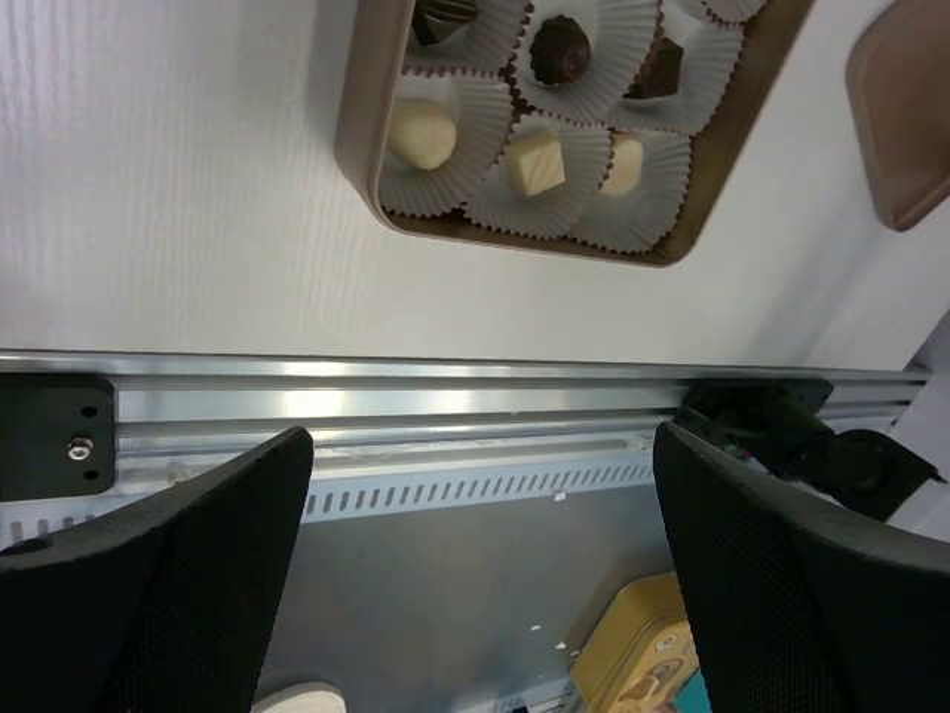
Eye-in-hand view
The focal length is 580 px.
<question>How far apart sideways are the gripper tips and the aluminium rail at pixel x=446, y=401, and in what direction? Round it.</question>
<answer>2 cm to the left.</answer>
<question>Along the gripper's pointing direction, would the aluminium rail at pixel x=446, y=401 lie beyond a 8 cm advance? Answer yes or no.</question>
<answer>Yes.</answer>
